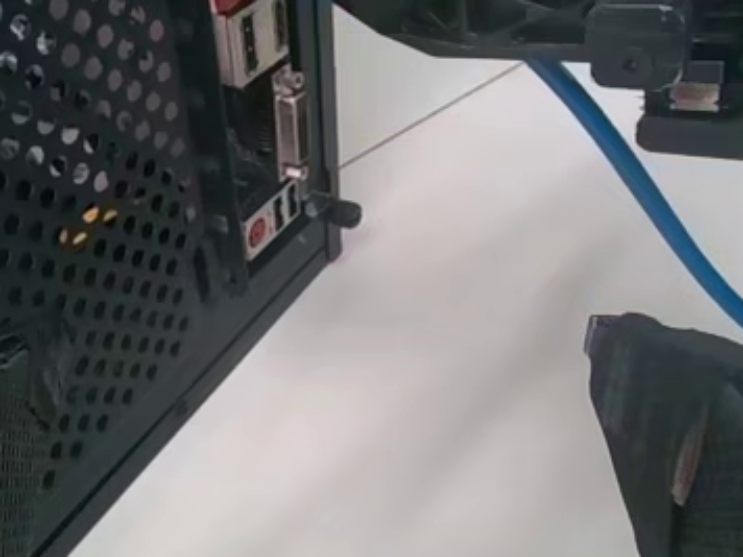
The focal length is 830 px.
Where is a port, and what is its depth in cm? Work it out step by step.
Position in the image: (249, 38)
Endpoints: (247, 4), (258, 76)
Size in the image = sqrt((258 - 247)**2 + (76 - 4)**2) = 73 px
Actual size ~ 2.1 cm
Depth = focal length * actual size / size in the image = 830 * 2.1 / 73 = 23.9 cm
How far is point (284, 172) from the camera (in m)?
0.267
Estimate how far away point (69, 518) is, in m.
0.228
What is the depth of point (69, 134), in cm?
18.3
